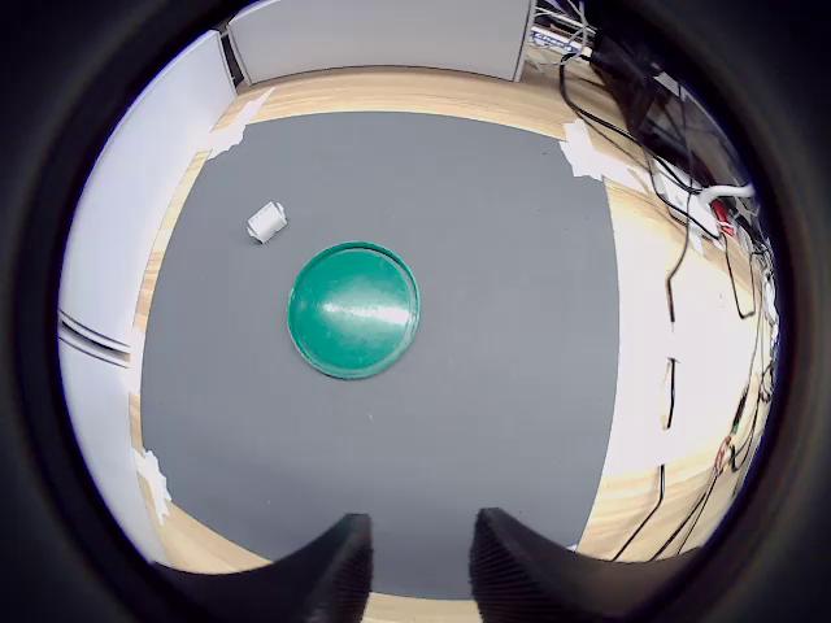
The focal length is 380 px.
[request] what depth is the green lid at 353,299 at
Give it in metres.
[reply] Somewhere near 0.233 metres.
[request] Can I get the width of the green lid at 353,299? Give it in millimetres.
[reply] That'd be about 87 millimetres.
